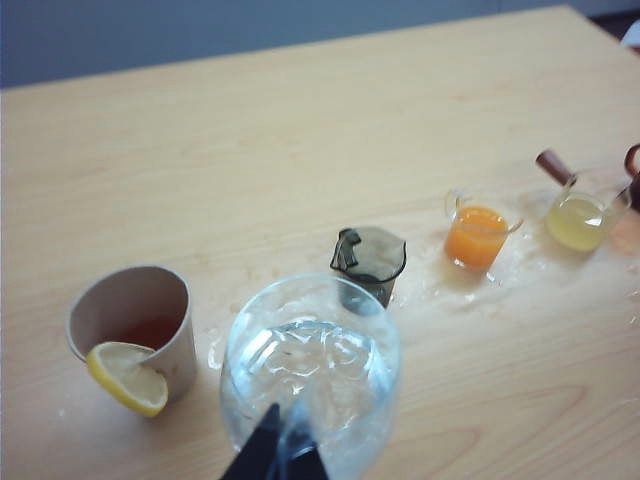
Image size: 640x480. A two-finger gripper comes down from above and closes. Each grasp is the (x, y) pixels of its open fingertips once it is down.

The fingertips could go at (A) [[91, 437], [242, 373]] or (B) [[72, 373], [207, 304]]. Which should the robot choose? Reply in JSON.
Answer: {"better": "B", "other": "off_balance"}

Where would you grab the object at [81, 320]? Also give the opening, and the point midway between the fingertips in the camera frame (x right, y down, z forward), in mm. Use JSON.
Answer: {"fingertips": [[64, 325], [197, 349]], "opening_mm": 90, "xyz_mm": [-129, 62, 296]}

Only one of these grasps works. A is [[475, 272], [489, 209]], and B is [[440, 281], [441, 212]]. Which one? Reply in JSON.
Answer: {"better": "A", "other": "slips"}

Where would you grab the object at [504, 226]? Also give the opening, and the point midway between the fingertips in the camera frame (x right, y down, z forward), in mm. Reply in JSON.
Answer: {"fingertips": [[439, 221], [514, 253]], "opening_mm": 75, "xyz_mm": [142, -4, 439]}

